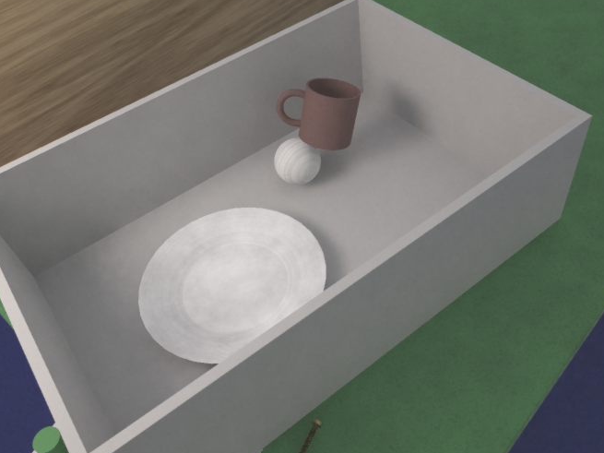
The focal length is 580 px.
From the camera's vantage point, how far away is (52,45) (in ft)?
3.14

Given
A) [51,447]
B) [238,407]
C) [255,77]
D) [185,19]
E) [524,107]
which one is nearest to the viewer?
[238,407]

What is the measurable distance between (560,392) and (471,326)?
3.156 ft

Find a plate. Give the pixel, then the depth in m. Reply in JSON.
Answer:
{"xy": [229, 281], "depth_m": 0.742}

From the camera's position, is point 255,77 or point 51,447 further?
point 255,77

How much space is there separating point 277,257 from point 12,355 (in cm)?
132.8

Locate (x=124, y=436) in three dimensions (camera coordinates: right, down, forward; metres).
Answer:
(-0.137, 0.162, 0.453)

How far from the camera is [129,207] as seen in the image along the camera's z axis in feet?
2.69

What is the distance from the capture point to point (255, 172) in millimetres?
874

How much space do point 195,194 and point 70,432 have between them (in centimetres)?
45.1

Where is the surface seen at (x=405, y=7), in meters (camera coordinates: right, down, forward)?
(0.206, -0.435, 1.143)

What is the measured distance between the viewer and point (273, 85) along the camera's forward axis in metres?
0.85

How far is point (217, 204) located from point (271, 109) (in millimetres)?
166

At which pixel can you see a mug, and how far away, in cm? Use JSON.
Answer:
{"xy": [325, 113], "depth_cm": 77.0}

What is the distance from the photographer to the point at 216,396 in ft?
1.61

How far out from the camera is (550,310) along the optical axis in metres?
0.67

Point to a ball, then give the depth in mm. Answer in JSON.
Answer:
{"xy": [297, 161], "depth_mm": 798}

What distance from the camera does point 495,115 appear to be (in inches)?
28.86

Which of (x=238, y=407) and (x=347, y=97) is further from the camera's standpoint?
(x=347, y=97)

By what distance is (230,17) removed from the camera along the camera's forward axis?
1.20m

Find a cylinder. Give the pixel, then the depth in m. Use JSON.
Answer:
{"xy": [51, 446], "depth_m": 0.600}
